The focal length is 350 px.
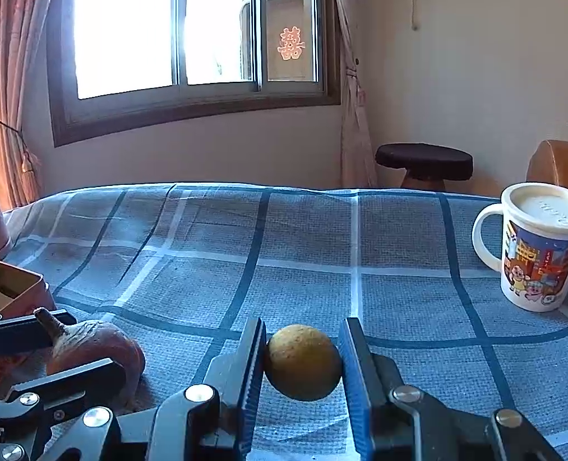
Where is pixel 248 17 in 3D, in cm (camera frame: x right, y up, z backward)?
(-20.9, 117.8, -163.2)

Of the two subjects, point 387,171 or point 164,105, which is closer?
point 164,105

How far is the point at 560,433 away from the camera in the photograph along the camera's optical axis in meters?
0.131

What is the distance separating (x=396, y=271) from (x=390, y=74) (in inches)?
91.47

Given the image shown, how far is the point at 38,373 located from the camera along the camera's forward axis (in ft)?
0.658

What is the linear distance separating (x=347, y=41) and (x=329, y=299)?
2.222 metres

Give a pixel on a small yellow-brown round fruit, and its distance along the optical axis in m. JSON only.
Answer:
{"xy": [304, 363], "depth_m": 0.101}

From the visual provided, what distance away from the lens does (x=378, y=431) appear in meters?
0.067

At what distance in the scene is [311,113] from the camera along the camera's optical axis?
207.6 centimetres

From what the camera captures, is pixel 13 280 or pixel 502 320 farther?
pixel 13 280

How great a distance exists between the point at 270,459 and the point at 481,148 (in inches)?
92.85

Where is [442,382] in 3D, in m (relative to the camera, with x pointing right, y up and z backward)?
(0.104, -0.100, -0.195)

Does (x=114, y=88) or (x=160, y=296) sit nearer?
(x=160, y=296)

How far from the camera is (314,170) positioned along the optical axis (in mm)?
2212

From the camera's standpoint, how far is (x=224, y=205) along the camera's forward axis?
1.316 feet

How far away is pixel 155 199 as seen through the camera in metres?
0.424

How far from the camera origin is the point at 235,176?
5.675 ft

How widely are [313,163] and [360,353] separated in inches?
84.68
